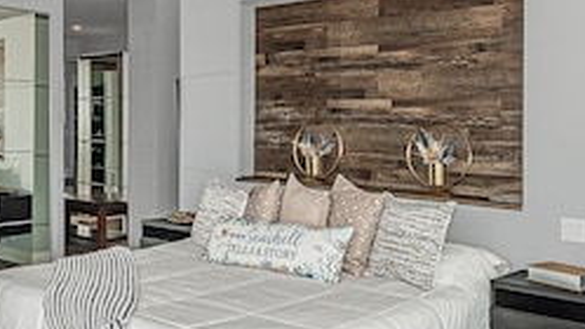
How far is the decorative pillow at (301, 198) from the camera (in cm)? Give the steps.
Endpoints: (280, 203), (330, 203)
Actual size ≈ 28.5 cm
Apparent size = 330 − 280 = 50 px
Focal length ≈ 760 px
Distance from the camera = focal length × actual size / apparent size = 760 × 28.5 / 50 = 433.2 cm
